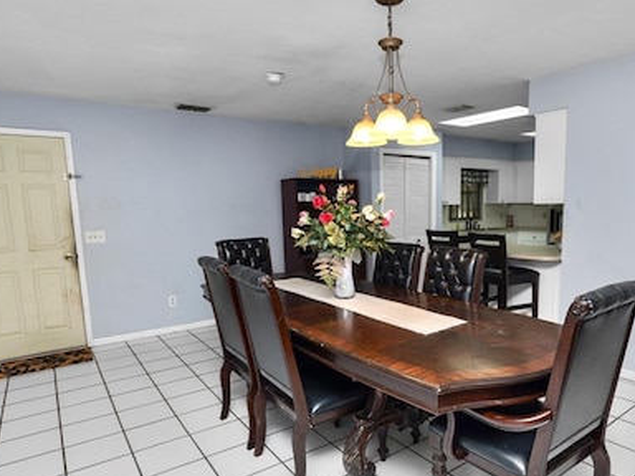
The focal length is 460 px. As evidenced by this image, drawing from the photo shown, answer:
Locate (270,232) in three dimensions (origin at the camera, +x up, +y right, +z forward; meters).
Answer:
(0.05, -0.50, 5.35)

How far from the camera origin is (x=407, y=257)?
3.11m

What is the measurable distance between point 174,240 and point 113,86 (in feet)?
5.05

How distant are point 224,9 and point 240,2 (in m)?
0.12

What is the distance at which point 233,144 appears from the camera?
5094 mm

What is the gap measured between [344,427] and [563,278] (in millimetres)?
2037

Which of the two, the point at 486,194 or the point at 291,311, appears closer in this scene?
the point at 291,311

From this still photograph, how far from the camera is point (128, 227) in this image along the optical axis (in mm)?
4604

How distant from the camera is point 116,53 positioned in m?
3.08

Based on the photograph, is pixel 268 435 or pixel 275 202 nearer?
pixel 268 435

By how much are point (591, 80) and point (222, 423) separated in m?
3.35

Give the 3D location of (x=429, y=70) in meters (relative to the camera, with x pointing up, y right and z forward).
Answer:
(1.18, 0.81, 3.27)

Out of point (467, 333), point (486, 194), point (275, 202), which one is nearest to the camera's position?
point (467, 333)

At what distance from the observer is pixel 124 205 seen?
458 centimetres

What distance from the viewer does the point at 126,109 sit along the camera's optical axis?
4.56 m

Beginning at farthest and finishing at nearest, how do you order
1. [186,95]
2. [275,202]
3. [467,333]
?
1. [275,202]
2. [186,95]
3. [467,333]

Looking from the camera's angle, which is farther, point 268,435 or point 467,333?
point 268,435

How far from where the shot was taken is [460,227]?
21.7 ft

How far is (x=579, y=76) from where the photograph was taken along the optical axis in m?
3.15

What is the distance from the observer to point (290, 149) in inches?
215

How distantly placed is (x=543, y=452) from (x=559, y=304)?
2411 millimetres

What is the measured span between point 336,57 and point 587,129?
1.83 meters

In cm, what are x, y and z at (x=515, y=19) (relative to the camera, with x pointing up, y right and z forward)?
(114, 105, 237)
